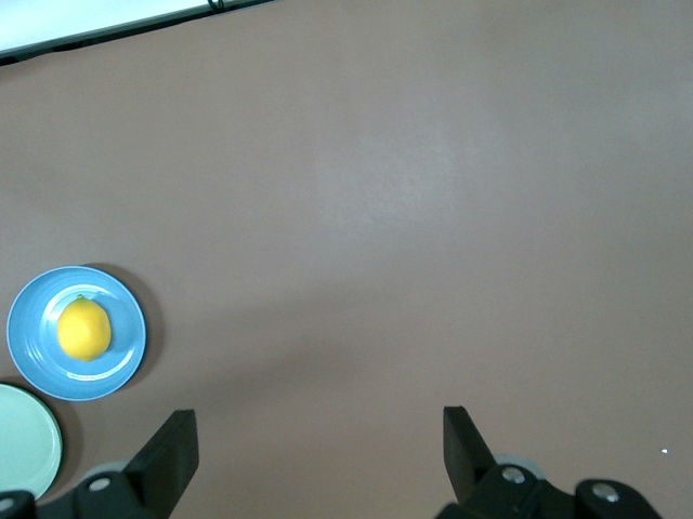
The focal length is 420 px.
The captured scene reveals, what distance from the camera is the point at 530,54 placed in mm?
605

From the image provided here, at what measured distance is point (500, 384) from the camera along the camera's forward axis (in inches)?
24.95

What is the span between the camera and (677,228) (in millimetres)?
622

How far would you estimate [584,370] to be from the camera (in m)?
0.634

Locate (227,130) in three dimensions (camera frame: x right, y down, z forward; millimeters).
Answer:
(-176, -191, 608)

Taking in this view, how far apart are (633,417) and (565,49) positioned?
0.566 m

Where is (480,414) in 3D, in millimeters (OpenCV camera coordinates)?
(200, 235, 636)

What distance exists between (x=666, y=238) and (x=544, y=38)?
0.349m

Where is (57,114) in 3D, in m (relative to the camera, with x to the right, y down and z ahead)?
(-0.424, -0.215, 0.604)

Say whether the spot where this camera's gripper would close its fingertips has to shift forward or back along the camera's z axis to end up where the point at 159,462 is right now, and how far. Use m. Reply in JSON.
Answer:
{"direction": "back", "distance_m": 0.044}

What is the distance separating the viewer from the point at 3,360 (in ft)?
2.053

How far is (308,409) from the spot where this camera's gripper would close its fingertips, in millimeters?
501

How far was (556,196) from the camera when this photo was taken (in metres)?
0.618

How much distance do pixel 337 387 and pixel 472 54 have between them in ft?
1.741

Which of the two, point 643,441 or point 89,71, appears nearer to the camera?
point 89,71

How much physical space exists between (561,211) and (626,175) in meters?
0.110

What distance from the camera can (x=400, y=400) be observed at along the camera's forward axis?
63.4 cm

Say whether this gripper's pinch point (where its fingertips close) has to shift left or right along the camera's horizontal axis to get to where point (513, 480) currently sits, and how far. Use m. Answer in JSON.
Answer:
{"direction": "right", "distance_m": 0.051}

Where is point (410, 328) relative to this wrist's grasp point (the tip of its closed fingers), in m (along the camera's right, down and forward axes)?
(0.103, 0.041, 0.464)

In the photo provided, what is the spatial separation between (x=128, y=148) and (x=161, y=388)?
361mm

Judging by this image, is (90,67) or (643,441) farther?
(643,441)

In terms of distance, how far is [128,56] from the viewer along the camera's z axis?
1.968 feet

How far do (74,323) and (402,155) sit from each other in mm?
515

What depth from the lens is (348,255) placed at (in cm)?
62.1
